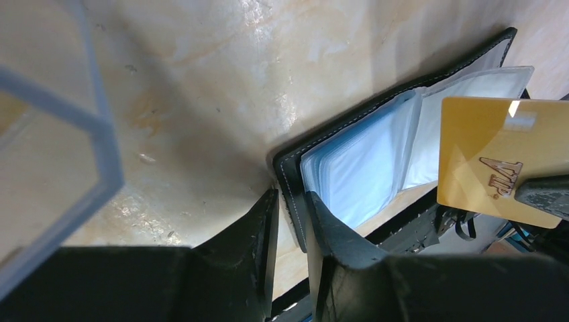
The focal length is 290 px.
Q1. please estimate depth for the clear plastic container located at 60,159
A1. 8.6 centimeters

